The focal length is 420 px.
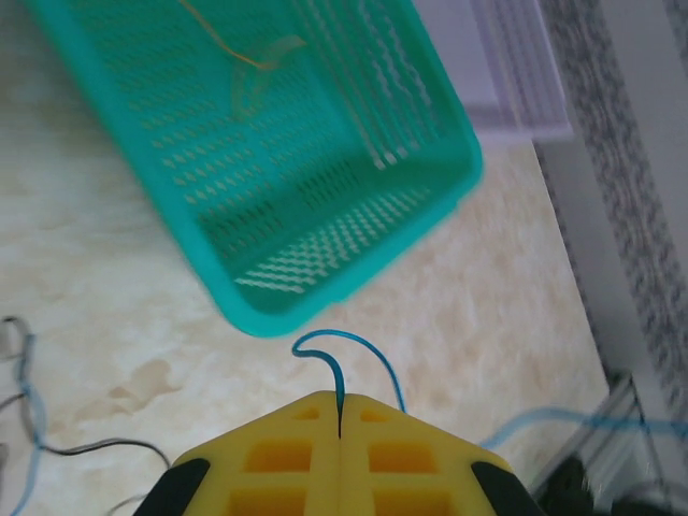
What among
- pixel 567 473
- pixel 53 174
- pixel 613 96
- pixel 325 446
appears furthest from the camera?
pixel 613 96

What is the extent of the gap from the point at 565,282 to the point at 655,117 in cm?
24.9

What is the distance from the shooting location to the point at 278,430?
0.243ft

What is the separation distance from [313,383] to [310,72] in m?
0.280

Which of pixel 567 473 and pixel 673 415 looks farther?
pixel 673 415

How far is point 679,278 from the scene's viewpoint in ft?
1.926

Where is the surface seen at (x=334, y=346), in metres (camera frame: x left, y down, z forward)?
(0.002, 0.073, 0.364)

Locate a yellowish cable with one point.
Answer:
[248, 60]

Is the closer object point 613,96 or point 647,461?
point 613,96

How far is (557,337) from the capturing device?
568mm

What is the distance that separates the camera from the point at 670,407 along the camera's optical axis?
24.99 inches

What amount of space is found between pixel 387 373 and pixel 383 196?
0.162 metres

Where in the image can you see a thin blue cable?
[338, 371]

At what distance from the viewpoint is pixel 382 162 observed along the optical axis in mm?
401

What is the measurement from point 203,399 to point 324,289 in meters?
0.130

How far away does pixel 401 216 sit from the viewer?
0.308 meters

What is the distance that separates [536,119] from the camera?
1.749ft

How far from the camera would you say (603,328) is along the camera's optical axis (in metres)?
0.681

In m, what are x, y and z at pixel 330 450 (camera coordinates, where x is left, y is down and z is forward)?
(0.001, 0.030, 0.067)
